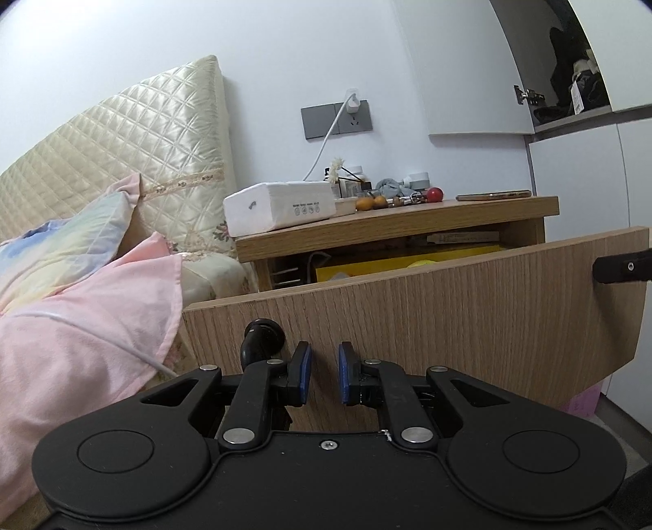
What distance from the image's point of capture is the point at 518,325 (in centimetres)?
16.6

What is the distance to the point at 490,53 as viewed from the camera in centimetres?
61.0

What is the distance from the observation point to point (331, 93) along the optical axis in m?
0.670

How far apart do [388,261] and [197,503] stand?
1.032ft

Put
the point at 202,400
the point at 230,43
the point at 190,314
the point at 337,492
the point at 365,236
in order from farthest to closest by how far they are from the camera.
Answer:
1. the point at 230,43
2. the point at 365,236
3. the point at 190,314
4. the point at 202,400
5. the point at 337,492

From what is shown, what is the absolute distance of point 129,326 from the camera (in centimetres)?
22.7

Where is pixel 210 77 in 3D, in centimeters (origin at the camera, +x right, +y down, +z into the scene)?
(-28.8, -46.8, 57.3)

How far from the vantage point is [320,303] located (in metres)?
0.156

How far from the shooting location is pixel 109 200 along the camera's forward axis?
510 millimetres

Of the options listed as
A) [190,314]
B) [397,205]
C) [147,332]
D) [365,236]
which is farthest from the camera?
[397,205]

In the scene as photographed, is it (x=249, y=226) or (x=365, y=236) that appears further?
(x=249, y=226)

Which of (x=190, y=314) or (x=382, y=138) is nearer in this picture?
(x=190, y=314)

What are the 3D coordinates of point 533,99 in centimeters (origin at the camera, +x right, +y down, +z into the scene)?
(58.9, -50.8, 63.1)

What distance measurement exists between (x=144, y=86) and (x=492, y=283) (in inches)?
32.46

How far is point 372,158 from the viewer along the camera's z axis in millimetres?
707

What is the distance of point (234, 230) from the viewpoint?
0.373 meters

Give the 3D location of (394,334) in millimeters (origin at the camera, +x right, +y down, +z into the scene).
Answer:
(34, 33, 160)

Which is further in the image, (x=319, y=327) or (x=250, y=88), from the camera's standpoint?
(x=250, y=88)

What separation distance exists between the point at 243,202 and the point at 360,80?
21.39 inches

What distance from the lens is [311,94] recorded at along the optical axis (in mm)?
669

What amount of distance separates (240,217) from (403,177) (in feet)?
1.613

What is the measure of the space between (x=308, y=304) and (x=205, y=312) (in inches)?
2.25

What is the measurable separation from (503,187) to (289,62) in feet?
2.191
